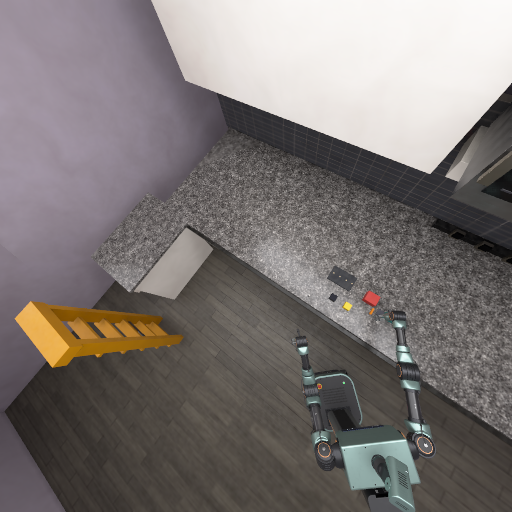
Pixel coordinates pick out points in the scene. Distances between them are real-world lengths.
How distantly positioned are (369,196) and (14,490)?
180.94 inches

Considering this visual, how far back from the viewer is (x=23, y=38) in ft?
4.69

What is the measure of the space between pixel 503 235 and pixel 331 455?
187.9cm

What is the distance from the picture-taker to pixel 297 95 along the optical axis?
1.31 metres

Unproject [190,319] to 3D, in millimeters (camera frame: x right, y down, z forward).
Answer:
(-842, 817, 2789)

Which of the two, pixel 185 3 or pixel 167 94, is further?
pixel 167 94

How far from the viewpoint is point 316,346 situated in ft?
8.11

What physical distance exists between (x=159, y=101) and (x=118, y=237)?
1.53 m

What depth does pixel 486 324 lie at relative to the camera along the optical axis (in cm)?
154.1

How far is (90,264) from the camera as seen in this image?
8.797ft

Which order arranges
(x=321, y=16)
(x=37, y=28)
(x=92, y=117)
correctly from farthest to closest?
(x=92, y=117) → (x=37, y=28) → (x=321, y=16)

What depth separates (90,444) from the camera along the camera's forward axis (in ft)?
8.20

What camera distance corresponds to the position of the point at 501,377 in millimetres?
1435

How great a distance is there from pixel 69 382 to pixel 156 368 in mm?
1187

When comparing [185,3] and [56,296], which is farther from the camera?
[56,296]

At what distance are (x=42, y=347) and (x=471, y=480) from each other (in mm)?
3596

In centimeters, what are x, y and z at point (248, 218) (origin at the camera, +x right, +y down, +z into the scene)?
(-7.3, -36.4, 210.5)

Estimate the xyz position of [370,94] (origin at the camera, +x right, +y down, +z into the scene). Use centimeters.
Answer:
(56.4, -79.5, 106.8)

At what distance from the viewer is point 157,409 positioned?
2.51 metres

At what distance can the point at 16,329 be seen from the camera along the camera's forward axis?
93.13 inches

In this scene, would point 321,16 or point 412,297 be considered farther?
point 412,297

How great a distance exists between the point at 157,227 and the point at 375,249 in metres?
2.07

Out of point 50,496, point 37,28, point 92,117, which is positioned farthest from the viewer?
point 50,496
